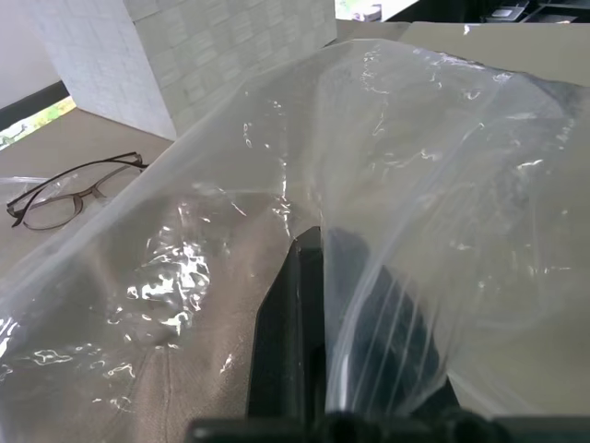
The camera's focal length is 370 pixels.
| the spot at pixel (125, 149) → the spot at pixel (409, 27) length (cm) | 35 |
| the spot at pixel (125, 149) range from camera (cm) | 31 |
| line length the spot at pixel (160, 65) to the spot at pixel (131, 143) (cm) | 8 |
| camera-to-spot at pixel (409, 27) distance (cm) | 43 |
